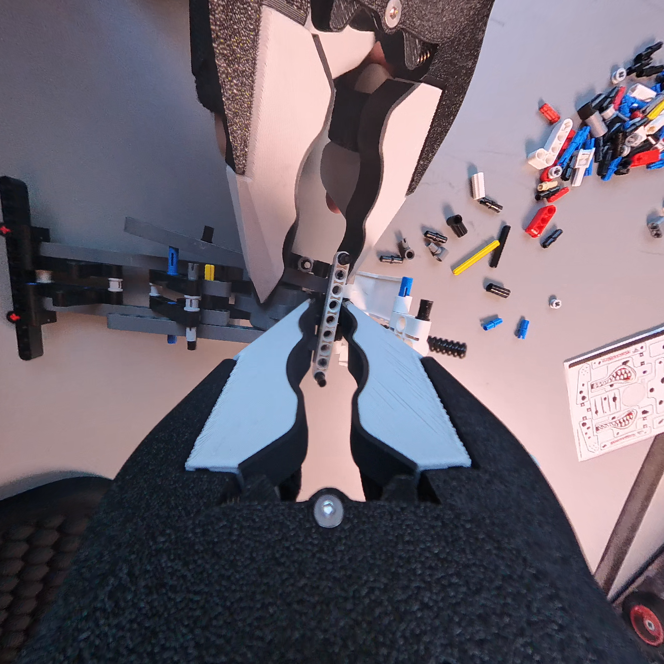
Say the depth of point x=446, y=262.
(1) 20.9 cm (2) 13.4 cm
-> 1
How far into the scene is point x=561, y=44, counting from the camera?
(1) 9.8 cm (2) 18.7 cm
-> 2
Tell me the depth offset from point x=457, y=435 to point x=469, y=76.
(1) 3.9 cm (2) 8.6 cm (3) 18.6 cm
-> 1
Depth estimate for point x=608, y=445, please.
(1) 26.4 cm (2) 38.8 cm (3) 83.8 cm (4) 57.0 cm
-> 1
